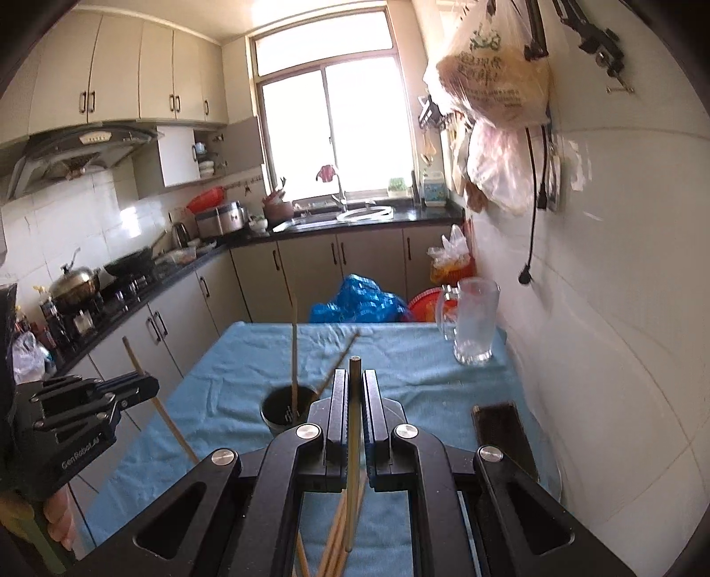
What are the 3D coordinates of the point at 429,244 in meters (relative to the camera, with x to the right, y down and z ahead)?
(0.433, -0.338, 1.421)

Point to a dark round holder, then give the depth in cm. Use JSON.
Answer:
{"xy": [284, 411], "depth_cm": 36.1}

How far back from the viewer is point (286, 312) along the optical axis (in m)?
1.797

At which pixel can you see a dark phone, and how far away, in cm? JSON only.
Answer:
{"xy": [504, 432], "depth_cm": 33.3}

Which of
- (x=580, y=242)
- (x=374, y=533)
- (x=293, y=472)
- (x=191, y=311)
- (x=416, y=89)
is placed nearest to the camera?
(x=293, y=472)

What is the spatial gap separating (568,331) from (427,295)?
1.986 ft

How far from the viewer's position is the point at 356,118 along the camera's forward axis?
1.677 m

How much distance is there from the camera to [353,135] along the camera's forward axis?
174.3 centimetres

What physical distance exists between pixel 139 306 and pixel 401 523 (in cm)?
124.0

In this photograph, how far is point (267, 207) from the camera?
5.912 feet

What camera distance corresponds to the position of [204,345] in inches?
54.61

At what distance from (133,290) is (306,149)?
158.3cm

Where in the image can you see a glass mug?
[472, 324]

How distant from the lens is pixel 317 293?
66.23 inches

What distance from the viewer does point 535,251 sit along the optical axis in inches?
21.79

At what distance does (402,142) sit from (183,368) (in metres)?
2.033

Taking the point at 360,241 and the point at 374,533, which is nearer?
the point at 374,533

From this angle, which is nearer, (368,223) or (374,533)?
(374,533)

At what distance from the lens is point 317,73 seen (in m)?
1.522

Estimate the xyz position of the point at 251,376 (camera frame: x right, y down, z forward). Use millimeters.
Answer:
(-209, 149, 543)
